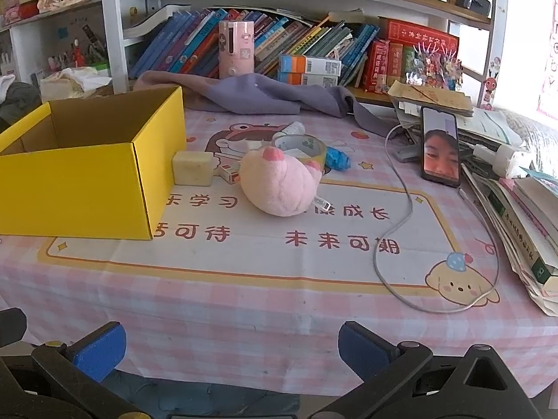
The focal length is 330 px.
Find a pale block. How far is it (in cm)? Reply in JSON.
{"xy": [192, 167], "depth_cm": 42.6}
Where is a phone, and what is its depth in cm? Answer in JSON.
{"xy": [439, 147], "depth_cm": 47.2}
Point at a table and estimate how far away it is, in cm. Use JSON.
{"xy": [242, 304], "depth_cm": 29.6}
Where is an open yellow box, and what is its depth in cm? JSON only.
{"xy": [77, 193], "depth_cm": 32.0}
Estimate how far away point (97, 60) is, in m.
0.85
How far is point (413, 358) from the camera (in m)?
0.08
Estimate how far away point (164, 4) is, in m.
0.81
